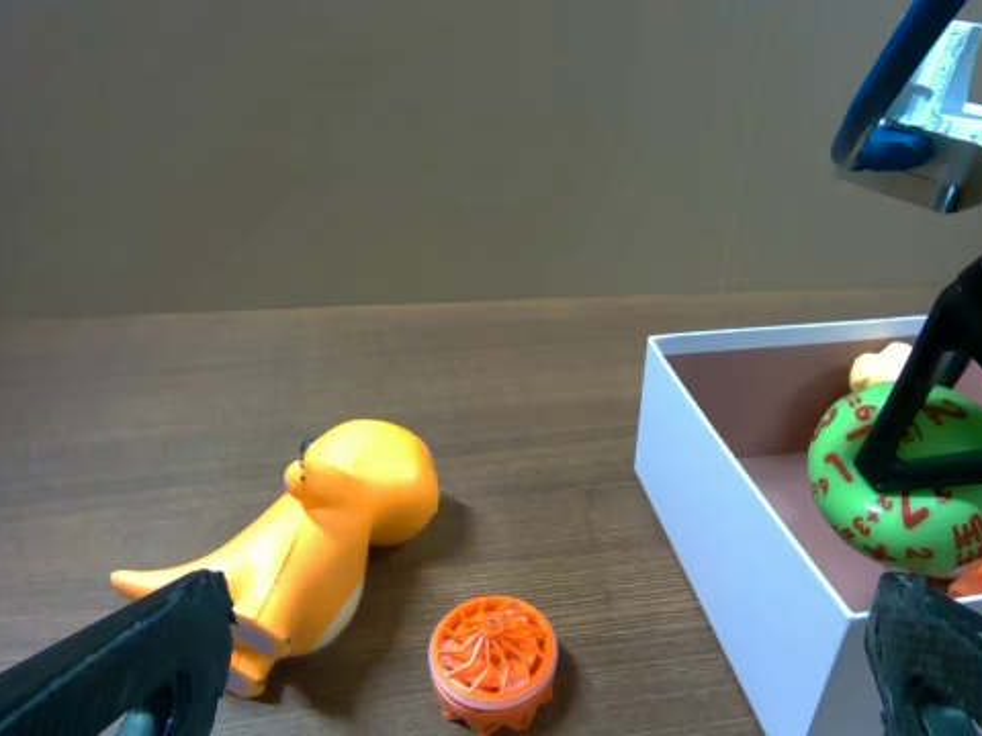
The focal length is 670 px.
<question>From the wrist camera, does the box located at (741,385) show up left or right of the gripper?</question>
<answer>Right.</answer>
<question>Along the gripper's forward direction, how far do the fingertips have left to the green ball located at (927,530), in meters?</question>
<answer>0.115 meters.</answer>
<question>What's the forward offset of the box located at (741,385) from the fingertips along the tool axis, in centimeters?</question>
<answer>27.4 centimeters.</answer>
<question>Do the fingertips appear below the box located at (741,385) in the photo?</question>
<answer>Yes.</answer>
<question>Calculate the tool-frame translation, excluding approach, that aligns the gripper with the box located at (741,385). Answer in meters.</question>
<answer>Right 0.109 meters; down 0.107 meters.</answer>
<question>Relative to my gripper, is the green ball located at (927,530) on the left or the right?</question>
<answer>Right.</answer>
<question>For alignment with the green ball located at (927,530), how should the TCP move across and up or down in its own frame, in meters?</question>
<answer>Right 0.133 meters; down 0.082 meters.</answer>
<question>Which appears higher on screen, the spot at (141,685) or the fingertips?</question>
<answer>The fingertips.</answer>
